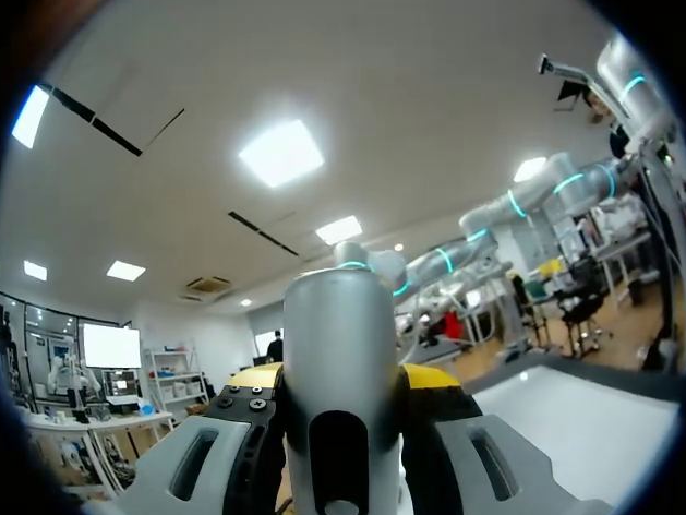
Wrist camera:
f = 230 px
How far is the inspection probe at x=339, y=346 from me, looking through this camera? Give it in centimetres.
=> 7.9 cm
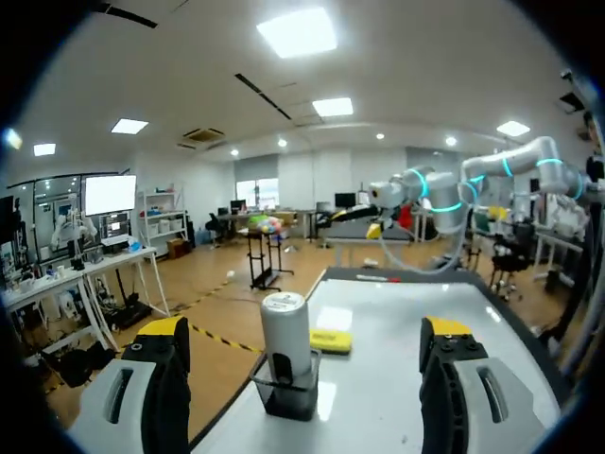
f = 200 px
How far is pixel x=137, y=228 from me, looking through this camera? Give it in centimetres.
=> 329.1 cm
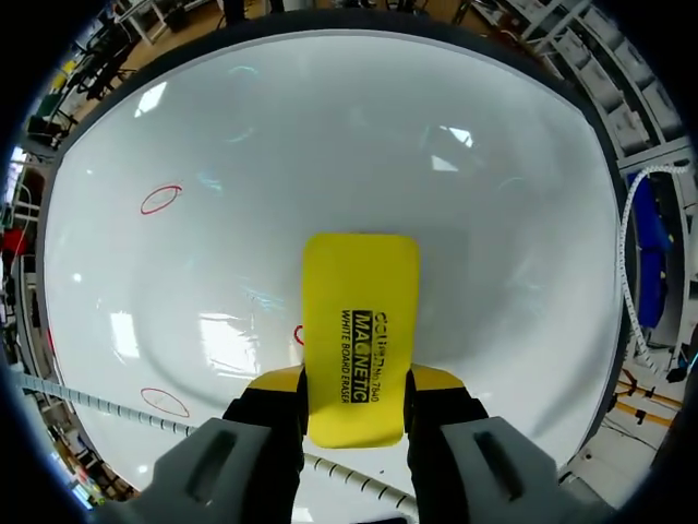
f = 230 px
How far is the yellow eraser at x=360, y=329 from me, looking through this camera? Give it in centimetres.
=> 8.5 cm
